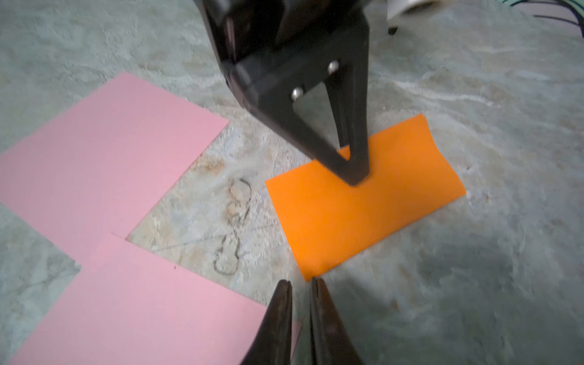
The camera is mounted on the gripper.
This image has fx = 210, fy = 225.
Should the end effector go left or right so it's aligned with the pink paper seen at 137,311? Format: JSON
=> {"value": "left"}
